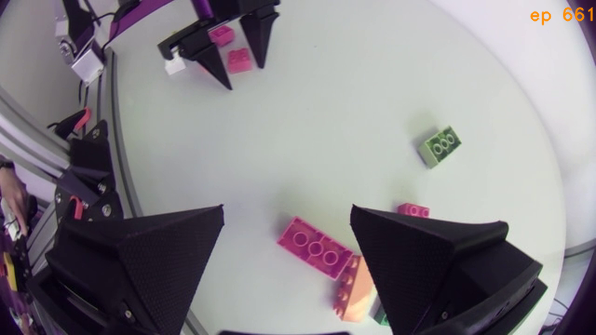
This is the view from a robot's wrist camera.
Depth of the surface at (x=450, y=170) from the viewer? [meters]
0.218
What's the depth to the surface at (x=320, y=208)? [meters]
0.207
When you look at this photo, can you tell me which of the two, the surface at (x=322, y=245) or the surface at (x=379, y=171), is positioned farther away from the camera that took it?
surface at (x=379, y=171)
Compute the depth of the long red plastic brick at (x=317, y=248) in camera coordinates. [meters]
0.175
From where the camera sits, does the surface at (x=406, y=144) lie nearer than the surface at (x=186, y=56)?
No
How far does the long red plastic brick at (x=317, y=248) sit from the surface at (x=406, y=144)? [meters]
0.164
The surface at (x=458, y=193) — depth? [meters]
0.206
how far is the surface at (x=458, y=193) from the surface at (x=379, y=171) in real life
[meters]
0.121
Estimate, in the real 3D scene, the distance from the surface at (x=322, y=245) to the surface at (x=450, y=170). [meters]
0.193
